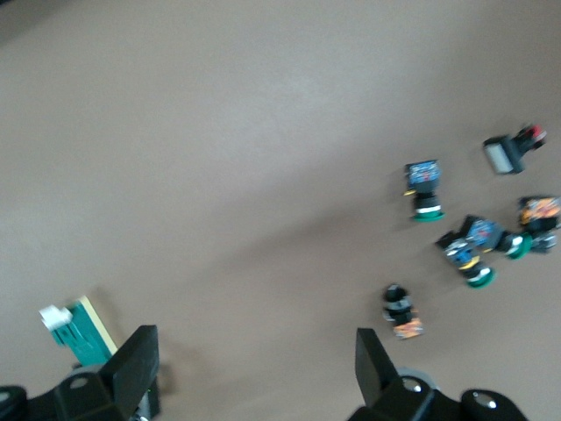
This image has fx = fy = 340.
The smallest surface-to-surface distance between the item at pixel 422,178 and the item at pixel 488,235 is 34 mm.
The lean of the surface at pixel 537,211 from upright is 75°.
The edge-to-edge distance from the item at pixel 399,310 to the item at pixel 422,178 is 98 mm.
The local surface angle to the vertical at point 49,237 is 90°.
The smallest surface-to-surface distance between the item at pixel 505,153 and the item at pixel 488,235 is 60 mm.
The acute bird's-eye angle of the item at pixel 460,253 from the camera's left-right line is 48°.
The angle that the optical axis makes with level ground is 78°.
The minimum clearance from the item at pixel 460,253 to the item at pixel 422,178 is 27 mm.
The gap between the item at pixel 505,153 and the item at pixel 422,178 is 65 mm.
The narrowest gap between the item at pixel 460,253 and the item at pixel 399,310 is 71 mm.
